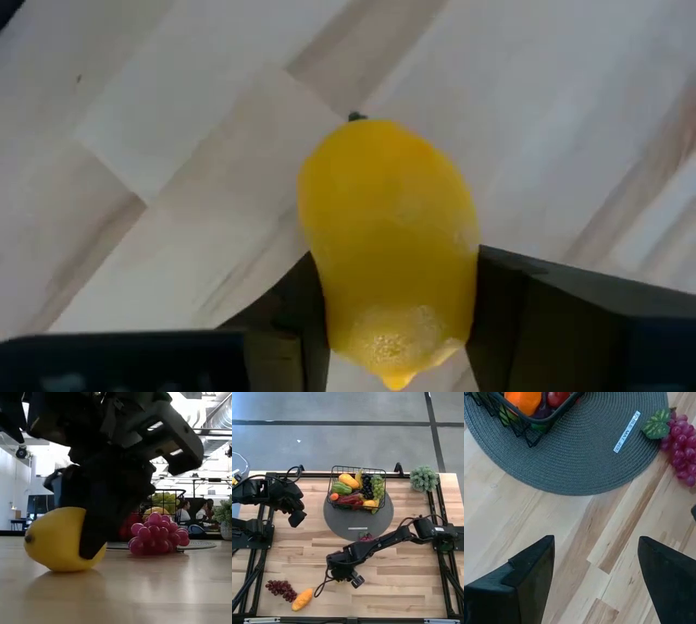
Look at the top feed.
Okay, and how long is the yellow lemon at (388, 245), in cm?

about 6.2 cm

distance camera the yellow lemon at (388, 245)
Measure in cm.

about 8.0 cm

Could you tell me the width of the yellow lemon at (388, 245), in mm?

about 40 mm

